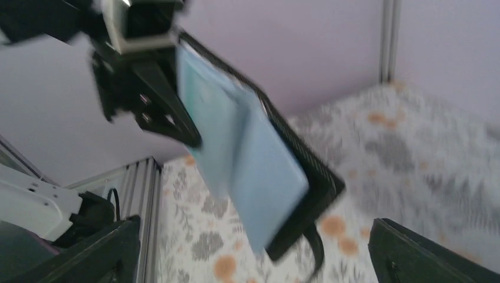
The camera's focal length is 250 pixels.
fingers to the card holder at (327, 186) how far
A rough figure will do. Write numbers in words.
Five centimetres.
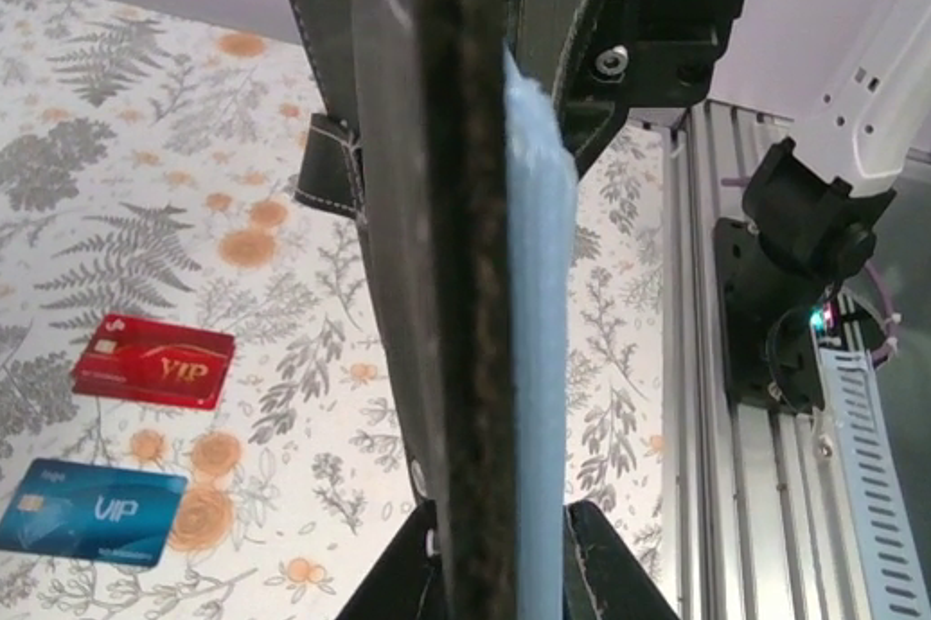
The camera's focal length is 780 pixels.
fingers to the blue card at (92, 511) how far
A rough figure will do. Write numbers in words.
Forty centimetres.
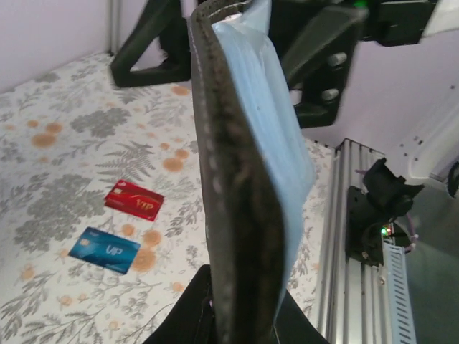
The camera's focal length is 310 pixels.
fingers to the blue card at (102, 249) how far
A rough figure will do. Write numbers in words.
Forty-one centimetres.
